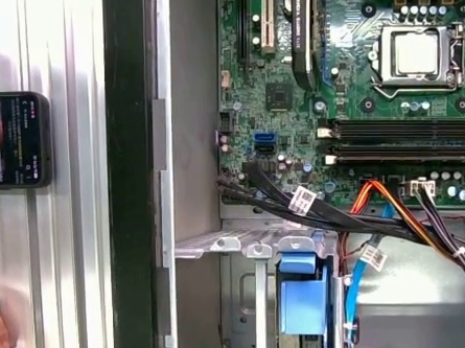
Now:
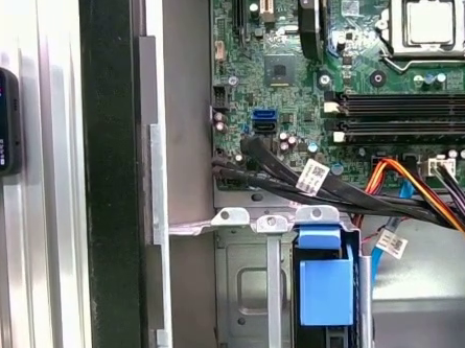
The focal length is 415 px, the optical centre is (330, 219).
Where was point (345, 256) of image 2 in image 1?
[320, 277]
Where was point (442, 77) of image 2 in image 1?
[427, 105]
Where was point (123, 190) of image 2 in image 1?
[139, 225]
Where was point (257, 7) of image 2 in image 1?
[259, 41]
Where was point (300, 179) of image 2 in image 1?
[291, 201]
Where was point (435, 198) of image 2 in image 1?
[412, 218]
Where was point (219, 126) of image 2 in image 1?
[224, 148]
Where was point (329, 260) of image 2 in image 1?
[306, 281]
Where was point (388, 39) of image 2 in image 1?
[377, 69]
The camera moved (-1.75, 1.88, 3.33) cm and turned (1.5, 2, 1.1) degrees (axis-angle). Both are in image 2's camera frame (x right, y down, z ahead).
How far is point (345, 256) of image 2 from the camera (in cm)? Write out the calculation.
Match in image 1: (320, 277)
Lens distortion: small
With the camera's turn undone = (320, 277) rotated by (-1.5, -2, -1.1) degrees = (307, 289)
Disparity in x = 307 - 345 = -38 px
Pixels from centre = 307 - 330 = -23 px
Depth = (focal length × move right - pixels from centre × move ahead) / disparity = (415 × (-1.75) - (-23) × 3.33) / (-38) = (-726.25 - (-76.59)) / (-38) = -649.66 / (-38) = 17.1 cm
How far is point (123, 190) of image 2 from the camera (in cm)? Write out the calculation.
Match in image 1: (139, 225)
Lens distortion: small
With the camera's turn undone = (139, 225) rotated by (-1.5, -2, -1.1) degrees = (121, 240)
Disparity in y = 240 - 190 = 50 px
Pixels from centre = 240 - 219 = 21 px
Depth = (focal length × move down - pixels from centre × move ahead) / disparity = (415 × 1.88 - 21 × 3.33) / 50 = (780.2 - 69.93) / 50 = 710.27 / 50 = 14.2 cm
